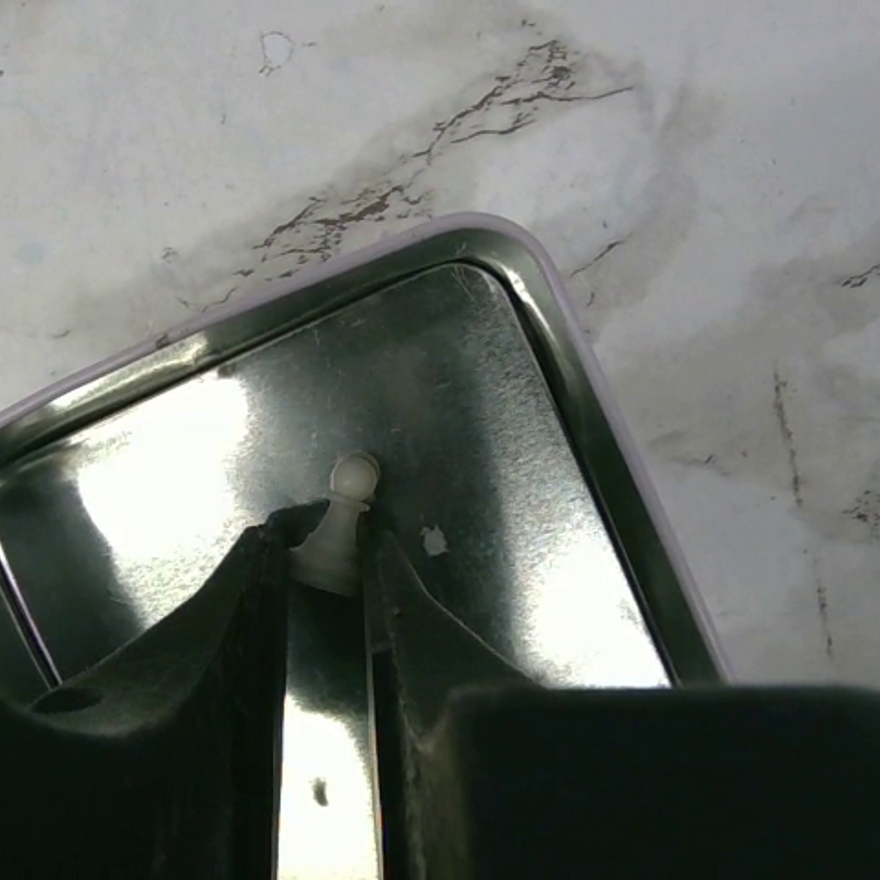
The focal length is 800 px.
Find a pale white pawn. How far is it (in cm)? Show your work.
Location: (325, 567)
Edge pixels: (322, 589), (343, 457)
Size in the image = sqrt((343 - 322)**2 + (589 - 457)**2) = 134 px
True size ~ 2.5 cm
Depth = focal length * true size / size in the image = 800 * 2.5 / 134 = 14.9 cm
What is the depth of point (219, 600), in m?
0.104
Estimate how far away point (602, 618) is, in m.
0.151
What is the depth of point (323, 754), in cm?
15.9
